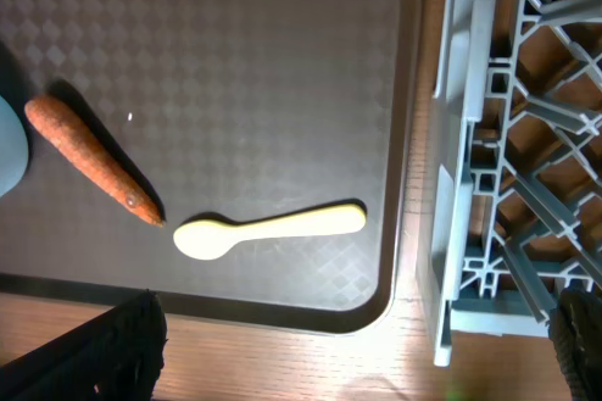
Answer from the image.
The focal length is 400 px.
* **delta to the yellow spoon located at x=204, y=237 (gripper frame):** 120 mm to the left, 104 mm down, 199 mm forward.
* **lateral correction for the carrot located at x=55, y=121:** Left.
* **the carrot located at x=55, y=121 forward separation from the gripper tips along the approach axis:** 202 mm.
